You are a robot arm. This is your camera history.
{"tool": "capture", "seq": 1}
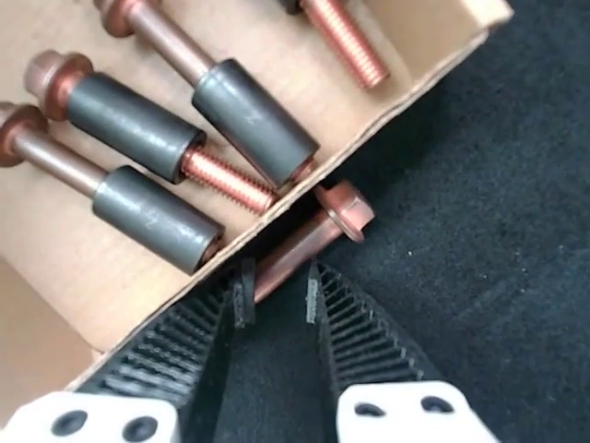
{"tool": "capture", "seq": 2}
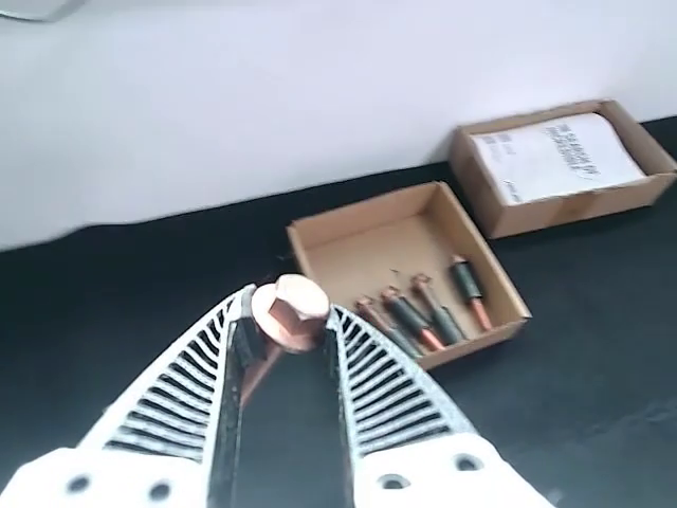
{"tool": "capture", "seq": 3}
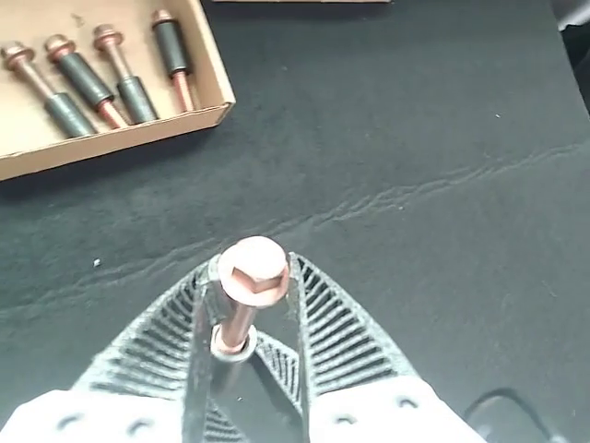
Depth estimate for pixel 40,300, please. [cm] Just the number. 24.0
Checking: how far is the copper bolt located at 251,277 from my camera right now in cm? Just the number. 11.7
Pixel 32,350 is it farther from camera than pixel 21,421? Yes.
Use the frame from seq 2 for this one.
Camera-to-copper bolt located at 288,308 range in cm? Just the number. 12.3
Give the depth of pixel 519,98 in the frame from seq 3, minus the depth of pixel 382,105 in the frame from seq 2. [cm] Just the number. -15.1
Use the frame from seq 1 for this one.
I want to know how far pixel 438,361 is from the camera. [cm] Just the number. 10.6
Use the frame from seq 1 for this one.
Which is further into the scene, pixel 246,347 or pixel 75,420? pixel 246,347
